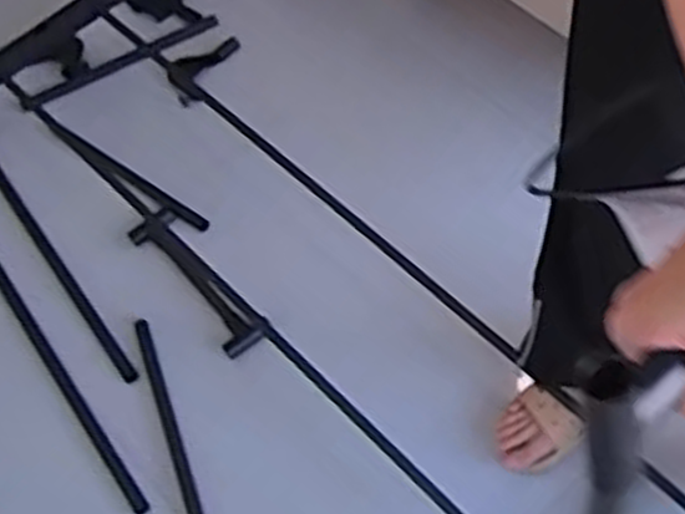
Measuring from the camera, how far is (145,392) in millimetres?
1455

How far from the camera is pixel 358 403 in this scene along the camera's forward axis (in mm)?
1419

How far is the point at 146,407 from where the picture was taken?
144.6cm

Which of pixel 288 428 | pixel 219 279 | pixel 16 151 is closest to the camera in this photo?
pixel 288 428

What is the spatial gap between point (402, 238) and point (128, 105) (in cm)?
54.3

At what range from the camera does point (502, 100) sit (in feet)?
6.064

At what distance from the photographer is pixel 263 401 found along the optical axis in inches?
55.82

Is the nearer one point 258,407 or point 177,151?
point 258,407

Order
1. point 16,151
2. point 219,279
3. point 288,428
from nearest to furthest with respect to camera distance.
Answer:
point 288,428, point 219,279, point 16,151

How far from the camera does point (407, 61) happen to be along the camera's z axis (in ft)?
5.977

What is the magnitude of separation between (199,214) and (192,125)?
0.182 m

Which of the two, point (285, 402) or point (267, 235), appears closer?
point (285, 402)

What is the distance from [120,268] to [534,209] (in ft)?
2.519

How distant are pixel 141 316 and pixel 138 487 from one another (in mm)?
263

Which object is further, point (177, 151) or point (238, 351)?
point (177, 151)

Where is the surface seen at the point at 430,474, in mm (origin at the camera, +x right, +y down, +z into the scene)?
(123, 303, 1342)

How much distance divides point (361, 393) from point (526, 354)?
309 millimetres

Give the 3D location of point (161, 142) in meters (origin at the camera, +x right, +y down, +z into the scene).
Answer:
(-0.303, -0.195, 1.705)

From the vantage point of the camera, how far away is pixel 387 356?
4.776 ft

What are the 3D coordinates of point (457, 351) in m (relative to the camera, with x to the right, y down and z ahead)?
(0.174, 0.142, 1.441)

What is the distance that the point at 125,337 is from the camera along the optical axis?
150.0 cm

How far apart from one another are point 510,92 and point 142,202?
2.346 ft

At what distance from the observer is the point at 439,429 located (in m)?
1.374
